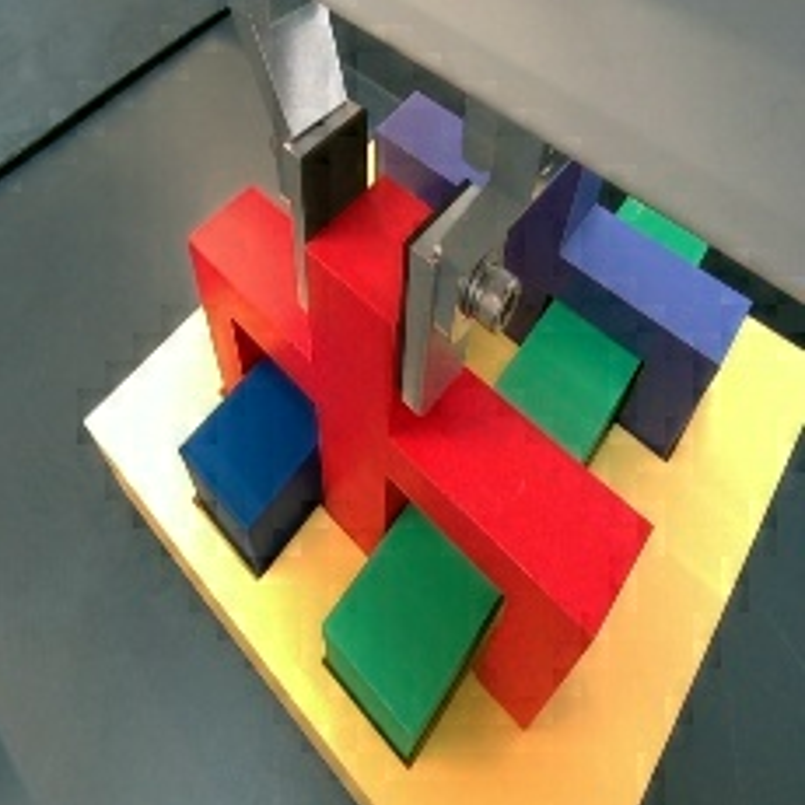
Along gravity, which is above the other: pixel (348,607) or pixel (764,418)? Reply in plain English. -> Pixel (348,607) is higher.
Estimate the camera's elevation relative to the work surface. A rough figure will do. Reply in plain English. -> It's 25 cm up.
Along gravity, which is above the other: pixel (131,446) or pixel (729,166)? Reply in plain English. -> Pixel (729,166) is higher.
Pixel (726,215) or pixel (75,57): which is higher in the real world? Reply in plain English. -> It's pixel (726,215).
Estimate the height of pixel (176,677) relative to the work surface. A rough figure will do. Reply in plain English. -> It's 0 cm up.
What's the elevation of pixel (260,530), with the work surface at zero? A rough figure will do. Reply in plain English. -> It's 8 cm up.
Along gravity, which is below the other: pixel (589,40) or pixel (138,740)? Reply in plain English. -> It's pixel (138,740).
